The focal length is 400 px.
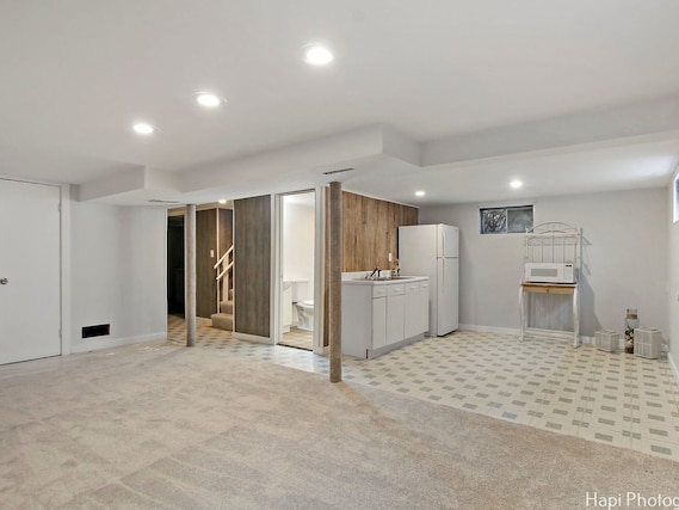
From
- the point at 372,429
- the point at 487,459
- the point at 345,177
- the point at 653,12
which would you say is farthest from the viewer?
the point at 345,177

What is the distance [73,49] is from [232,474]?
2.43 metres

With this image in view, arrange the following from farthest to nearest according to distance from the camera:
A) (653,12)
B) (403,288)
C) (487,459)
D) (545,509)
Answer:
(403,288) → (487,459) → (545,509) → (653,12)

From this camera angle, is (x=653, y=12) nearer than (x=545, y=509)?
Yes

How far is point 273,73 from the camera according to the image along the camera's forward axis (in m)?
2.26

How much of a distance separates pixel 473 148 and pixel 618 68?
120cm

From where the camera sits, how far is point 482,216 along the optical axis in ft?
22.5

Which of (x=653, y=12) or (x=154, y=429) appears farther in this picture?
(x=154, y=429)

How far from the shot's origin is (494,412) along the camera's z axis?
10.6 ft

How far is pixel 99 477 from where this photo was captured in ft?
7.68

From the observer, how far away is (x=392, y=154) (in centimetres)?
318

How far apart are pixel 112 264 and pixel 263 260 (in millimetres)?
2234

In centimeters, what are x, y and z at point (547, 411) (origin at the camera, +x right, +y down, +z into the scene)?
(171, 128, 325)

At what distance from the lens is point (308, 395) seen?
11.9ft

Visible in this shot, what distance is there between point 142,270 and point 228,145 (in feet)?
11.6

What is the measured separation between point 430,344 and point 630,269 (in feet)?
9.84

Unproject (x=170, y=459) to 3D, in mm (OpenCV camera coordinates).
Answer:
(-1065, 1284, 2529)

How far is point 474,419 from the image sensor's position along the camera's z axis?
3.08m

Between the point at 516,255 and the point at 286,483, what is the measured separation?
5496mm

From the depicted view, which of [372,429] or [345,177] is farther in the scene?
[345,177]

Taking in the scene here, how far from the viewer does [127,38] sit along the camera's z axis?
74.5 inches

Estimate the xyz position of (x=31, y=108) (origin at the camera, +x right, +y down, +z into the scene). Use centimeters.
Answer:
(-211, -101, 277)

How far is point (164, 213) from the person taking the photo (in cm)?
652
